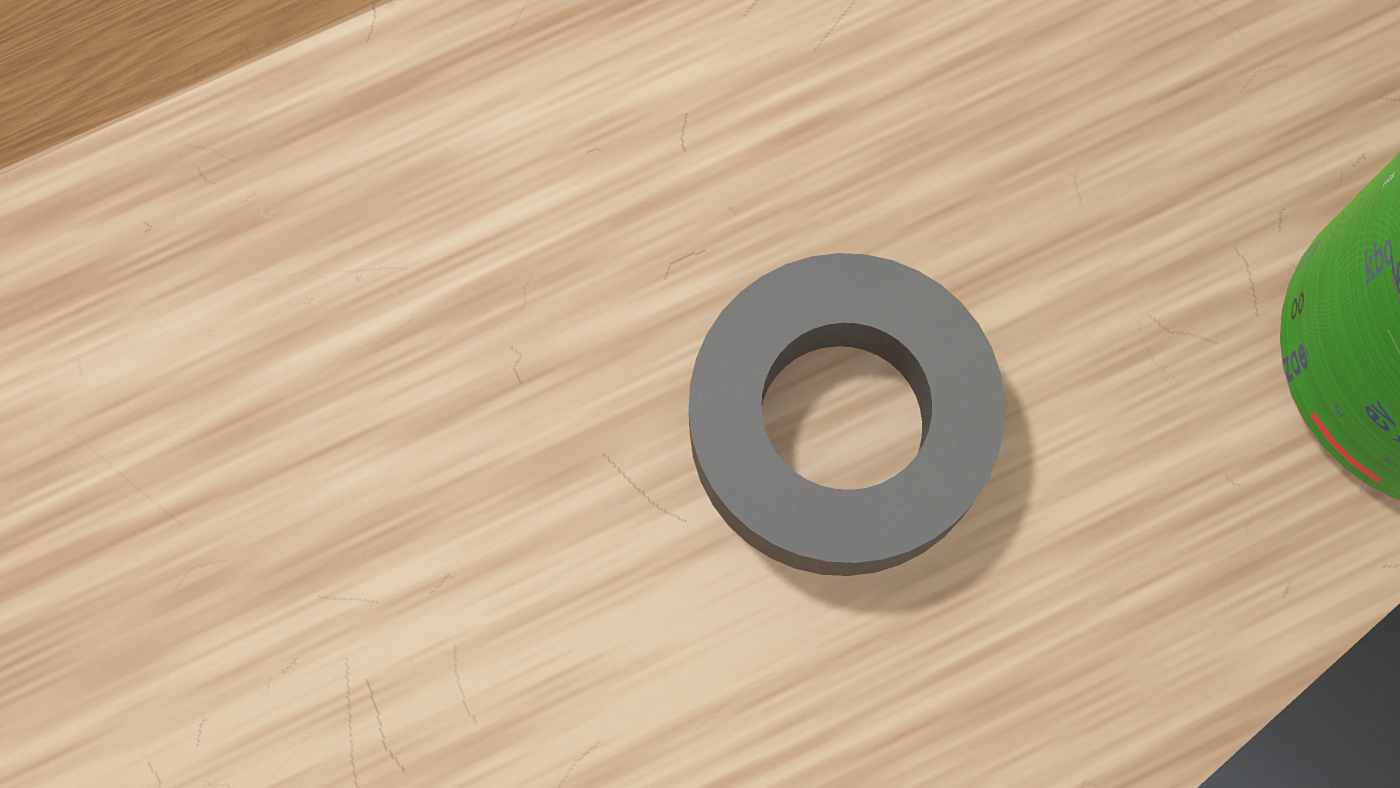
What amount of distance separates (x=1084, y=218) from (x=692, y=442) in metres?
0.094

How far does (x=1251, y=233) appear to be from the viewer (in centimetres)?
41.5

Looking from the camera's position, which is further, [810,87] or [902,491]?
[810,87]

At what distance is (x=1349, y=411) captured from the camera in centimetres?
37.9

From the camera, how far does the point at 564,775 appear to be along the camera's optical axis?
1.288 ft

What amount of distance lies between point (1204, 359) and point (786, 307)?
8.5 centimetres

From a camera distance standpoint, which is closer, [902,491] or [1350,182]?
[902,491]

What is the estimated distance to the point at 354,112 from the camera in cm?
42.1

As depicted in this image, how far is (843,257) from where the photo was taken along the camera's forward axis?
0.394 m

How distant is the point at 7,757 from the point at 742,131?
188 millimetres

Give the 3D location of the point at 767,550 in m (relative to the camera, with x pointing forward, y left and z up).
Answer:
(0.394, -0.013, -0.030)

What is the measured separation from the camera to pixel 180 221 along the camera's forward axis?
0.417m

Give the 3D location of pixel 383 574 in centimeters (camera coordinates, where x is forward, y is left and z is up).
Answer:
(40.1, 6.1, -3.5)

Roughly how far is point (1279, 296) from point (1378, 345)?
60mm

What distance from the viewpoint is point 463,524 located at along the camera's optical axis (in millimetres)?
403

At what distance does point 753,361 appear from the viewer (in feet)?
1.280

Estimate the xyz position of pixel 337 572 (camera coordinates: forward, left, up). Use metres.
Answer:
(0.401, 0.070, -0.035)

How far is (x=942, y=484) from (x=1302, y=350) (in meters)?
0.073

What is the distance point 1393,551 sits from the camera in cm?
40.1

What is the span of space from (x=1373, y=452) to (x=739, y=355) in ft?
0.389
